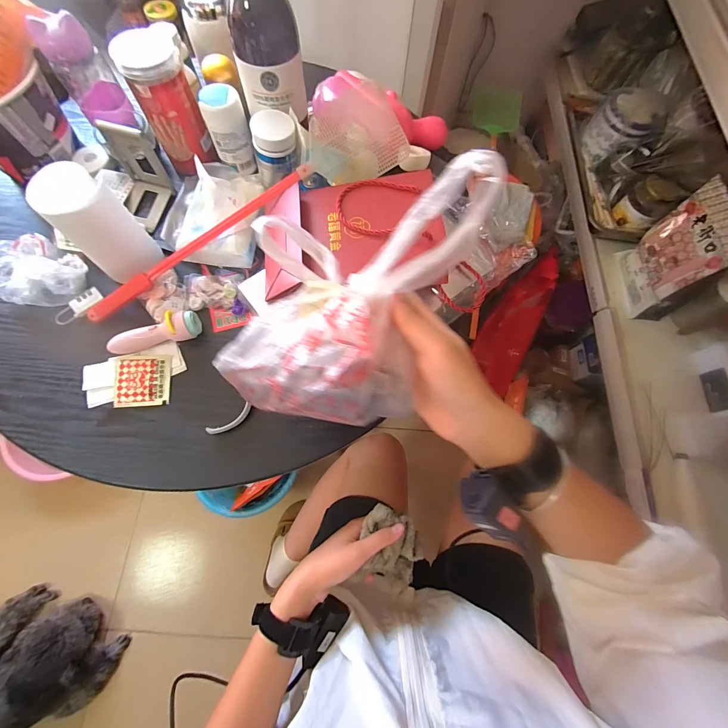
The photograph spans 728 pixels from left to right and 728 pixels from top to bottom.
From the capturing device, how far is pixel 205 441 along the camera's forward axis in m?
0.411

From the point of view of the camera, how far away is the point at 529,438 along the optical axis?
0.266 metres

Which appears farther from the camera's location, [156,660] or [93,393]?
[156,660]

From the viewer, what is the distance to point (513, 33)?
1090mm

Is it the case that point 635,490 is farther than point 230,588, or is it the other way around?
point 230,588

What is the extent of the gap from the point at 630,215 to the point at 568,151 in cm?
28.2

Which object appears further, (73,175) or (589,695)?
(73,175)

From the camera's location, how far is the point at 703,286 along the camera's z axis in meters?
0.637

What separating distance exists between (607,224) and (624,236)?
5.4 cm

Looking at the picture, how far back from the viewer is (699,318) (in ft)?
2.295

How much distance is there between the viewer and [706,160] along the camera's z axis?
71.8 cm

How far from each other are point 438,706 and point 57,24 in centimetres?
89.2

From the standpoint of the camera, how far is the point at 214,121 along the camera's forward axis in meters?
0.464

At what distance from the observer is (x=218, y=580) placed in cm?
108.7

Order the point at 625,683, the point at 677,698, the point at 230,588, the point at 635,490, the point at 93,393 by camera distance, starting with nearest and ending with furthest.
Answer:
the point at 677,698 → the point at 625,683 → the point at 93,393 → the point at 635,490 → the point at 230,588

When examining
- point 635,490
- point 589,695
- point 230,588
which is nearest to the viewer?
point 589,695

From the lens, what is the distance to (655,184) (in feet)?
2.325

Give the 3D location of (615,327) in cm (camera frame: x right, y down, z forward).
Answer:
(52.4, -7.6, 70.9)

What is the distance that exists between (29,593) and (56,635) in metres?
0.188

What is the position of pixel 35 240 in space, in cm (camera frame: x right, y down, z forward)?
(-43.3, -16.3, 44.9)

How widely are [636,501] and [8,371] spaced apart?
98.0 centimetres

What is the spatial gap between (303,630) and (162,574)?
85.4cm

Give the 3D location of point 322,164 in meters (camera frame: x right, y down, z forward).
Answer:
(-0.053, -0.254, 0.434)
